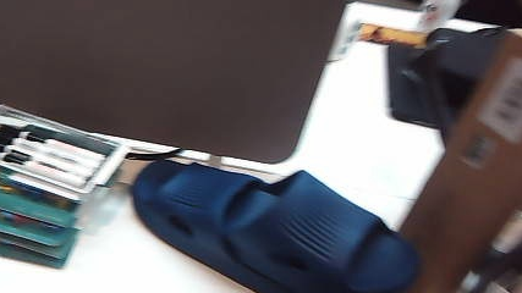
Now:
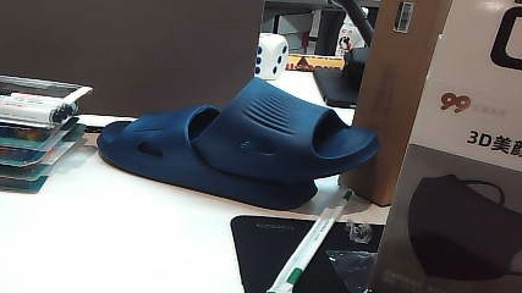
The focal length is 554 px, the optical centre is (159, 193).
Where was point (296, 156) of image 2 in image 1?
[327, 282]
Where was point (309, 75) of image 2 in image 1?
[383, 50]
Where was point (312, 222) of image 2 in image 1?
out of view
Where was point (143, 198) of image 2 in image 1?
[168, 283]
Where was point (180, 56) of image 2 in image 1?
[229, 96]
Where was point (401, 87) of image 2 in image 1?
[458, 219]
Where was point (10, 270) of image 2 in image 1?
out of view
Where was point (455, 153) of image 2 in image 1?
out of view
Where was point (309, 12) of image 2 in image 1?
out of view
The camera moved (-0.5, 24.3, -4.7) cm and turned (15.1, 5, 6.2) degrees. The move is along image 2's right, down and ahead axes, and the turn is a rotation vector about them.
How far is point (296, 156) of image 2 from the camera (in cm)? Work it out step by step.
In image 1: (327, 282)
Lens distortion: small
Corrected for the turn = (327, 282) rotated by (-15.1, -5, -6.2) degrees = (303, 420)
Parallax in y = 420 - 156 = 264 px
Pixels from centre = 420 - 193 = 227 px
Depth = (focal length * move down - pixels from centre * move ahead) / parallax = (554 * 24.3 - 227 * (-4.7)) / 264 = (13462.2 - (-1066.9)) / 264 = 14529.1 / 264 = 55.0 cm
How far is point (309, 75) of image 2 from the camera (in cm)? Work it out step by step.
In image 1: (383, 50)
Lens distortion: small
Corrected for the turn = (383, 50) rotated by (-15.1, -5, -6.2) degrees = (314, 182)
Parallax in y = 182 - 75 = 107 px
Pixels from centre = 182 - 193 = -11 px
Depth = (focal length * move down - pixels from centre * move ahead) / parallax = (554 * 24.3 - (-11) * (-4.7)) / 107 = (13462.2 - 51.7) / 107 = 13410.5 / 107 = 125.3 cm
